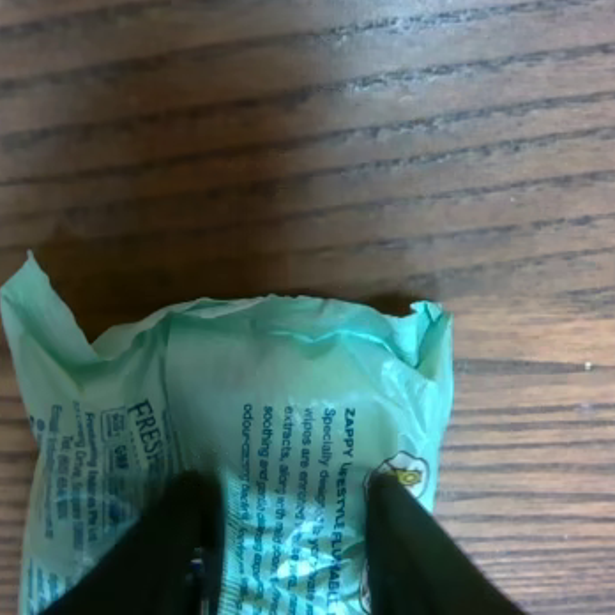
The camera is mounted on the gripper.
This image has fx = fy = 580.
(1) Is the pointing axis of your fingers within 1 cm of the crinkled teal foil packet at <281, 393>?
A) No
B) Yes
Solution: A
